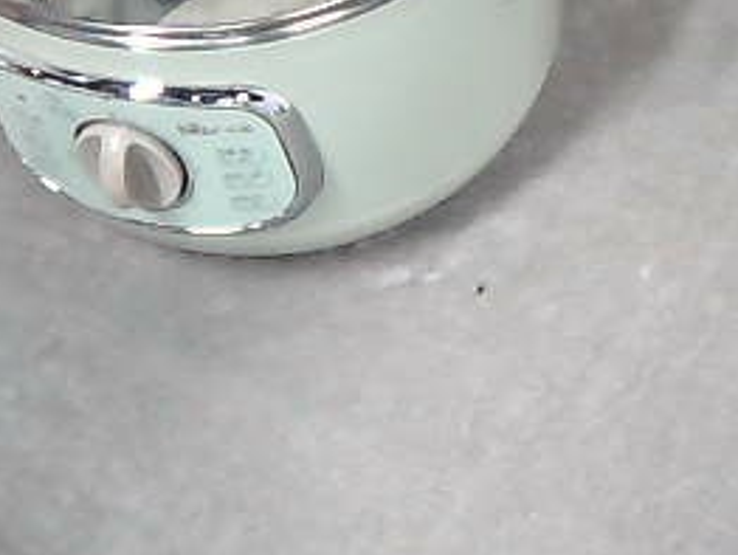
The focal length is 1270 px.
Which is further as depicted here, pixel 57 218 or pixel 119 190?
pixel 57 218

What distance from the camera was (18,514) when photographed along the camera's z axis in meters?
0.493

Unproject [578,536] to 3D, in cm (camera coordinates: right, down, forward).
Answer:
(7.6, 9.5, 45.5)

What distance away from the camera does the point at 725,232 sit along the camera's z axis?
20.48 inches

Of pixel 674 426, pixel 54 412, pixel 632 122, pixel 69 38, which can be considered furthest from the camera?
pixel 632 122

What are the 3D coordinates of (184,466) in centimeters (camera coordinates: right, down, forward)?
(-7.0, 7.3, 49.5)

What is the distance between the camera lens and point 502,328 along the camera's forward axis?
0.510 metres

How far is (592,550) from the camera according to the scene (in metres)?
0.452

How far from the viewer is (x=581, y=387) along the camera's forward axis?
490mm

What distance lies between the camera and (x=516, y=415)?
1.600 ft

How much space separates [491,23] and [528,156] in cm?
9.7

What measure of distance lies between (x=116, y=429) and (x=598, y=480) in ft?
0.616

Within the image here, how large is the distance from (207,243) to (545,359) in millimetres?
140

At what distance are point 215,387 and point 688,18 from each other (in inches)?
10.82

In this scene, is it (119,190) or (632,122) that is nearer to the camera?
(119,190)

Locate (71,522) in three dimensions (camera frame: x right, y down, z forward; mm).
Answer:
(-110, 92, 488)

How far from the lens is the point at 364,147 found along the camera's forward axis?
473 millimetres

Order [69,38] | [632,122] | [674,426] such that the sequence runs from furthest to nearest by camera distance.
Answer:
1. [632,122]
2. [674,426]
3. [69,38]

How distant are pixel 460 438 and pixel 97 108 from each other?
0.175m

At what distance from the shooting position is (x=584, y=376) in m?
0.493

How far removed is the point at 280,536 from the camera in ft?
1.553

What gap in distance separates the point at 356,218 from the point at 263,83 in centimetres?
7.7
